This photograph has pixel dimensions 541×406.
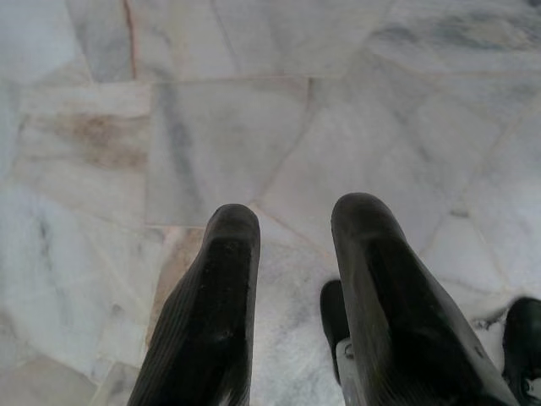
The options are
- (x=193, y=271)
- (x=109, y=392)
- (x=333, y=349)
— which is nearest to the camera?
(x=193, y=271)

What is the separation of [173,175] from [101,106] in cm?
24.8

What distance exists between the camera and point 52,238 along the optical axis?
768 mm

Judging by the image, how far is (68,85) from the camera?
802 millimetres

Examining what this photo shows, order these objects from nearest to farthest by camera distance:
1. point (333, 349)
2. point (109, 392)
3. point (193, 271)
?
point (193, 271) → point (333, 349) → point (109, 392)

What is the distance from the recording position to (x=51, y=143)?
0.796 metres

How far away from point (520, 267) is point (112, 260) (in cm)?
80.1

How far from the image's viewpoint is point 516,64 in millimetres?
635

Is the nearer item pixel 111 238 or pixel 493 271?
pixel 493 271

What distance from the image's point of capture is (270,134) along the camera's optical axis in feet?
2.285

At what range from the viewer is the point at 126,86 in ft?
2.515

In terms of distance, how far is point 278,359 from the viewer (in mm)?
657

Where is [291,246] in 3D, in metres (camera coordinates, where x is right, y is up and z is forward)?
(0.038, -0.085, 0.670)

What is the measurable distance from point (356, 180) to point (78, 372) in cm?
71.5

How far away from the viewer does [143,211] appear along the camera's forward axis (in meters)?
0.732

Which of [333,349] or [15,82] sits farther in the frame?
[15,82]

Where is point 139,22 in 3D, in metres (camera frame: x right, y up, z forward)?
(-0.301, 0.413, 0.775)

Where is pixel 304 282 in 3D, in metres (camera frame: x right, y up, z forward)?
(0.063, -0.153, 0.658)

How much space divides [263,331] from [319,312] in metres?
0.117

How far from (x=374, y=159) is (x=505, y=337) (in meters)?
0.393

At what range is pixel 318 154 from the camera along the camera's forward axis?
2.220 feet

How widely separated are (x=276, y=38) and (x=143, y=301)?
2.031ft
